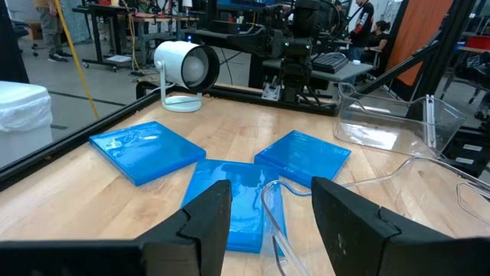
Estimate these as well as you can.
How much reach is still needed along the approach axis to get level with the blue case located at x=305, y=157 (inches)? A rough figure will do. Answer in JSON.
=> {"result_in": 13}
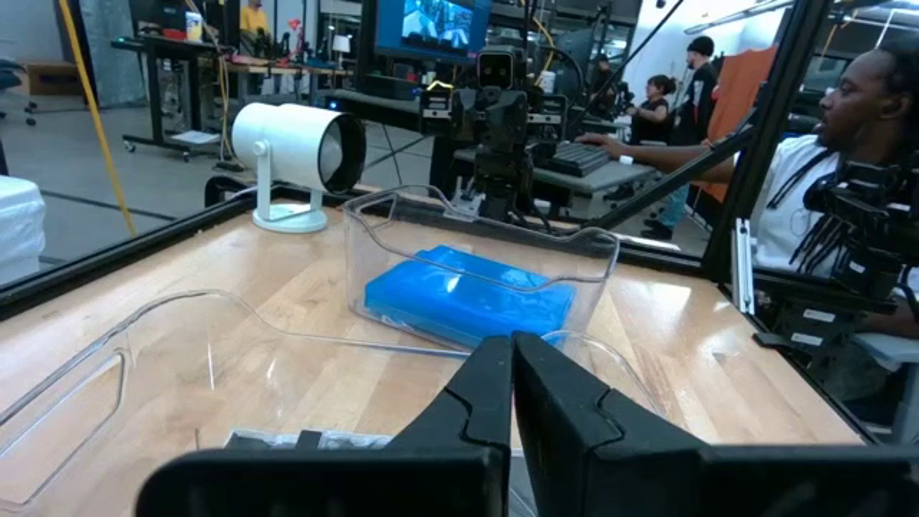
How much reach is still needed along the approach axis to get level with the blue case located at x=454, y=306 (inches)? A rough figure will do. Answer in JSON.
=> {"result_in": 12}
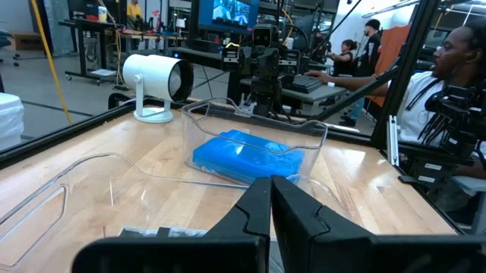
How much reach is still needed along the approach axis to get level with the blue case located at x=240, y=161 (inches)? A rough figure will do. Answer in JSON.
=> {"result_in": 12}
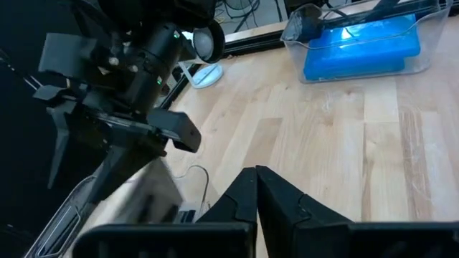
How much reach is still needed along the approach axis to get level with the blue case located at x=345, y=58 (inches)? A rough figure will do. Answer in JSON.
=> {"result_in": 15}
